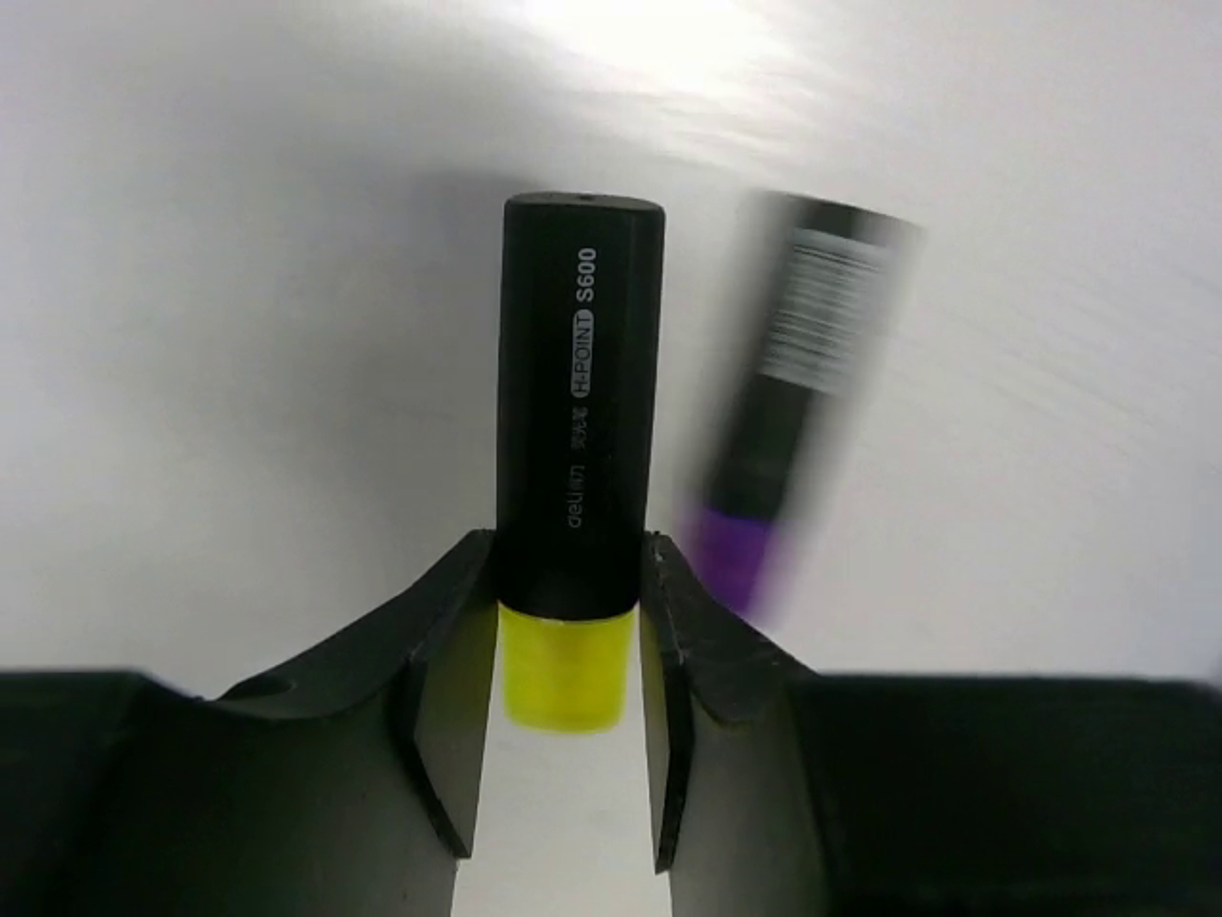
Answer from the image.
The segment joining the yellow highlighter @ (583,253) and the purple highlighter @ (821,310) has a length of 93 millimetres.
The width across the yellow highlighter @ (583,253) works out to 26 millimetres.
In this image, the depth of the yellow highlighter @ (583,253) is roughly 112 millimetres.
